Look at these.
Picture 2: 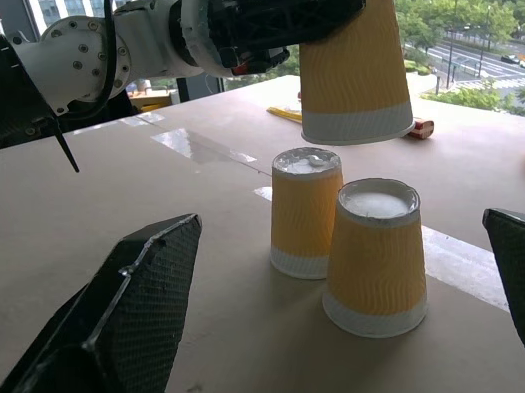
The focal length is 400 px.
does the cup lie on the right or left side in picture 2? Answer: right
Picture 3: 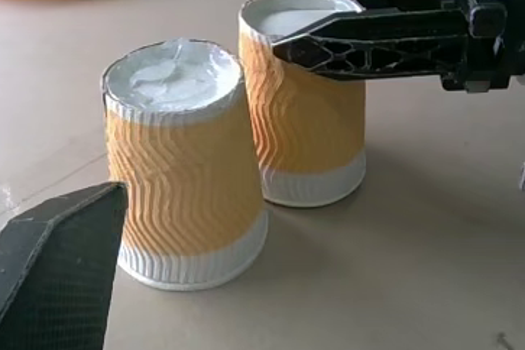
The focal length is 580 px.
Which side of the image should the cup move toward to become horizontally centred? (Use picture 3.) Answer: right
